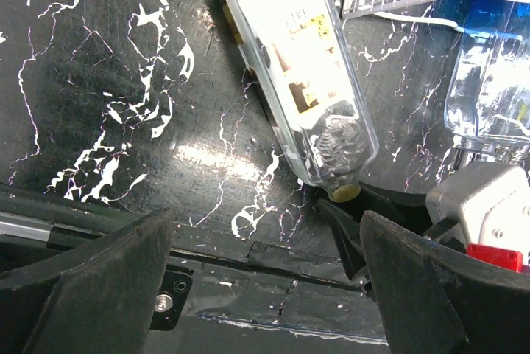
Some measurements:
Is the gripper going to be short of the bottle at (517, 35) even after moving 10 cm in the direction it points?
Yes
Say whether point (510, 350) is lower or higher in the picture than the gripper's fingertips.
Lower
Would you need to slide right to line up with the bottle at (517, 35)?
Yes
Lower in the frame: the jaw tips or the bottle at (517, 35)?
The jaw tips
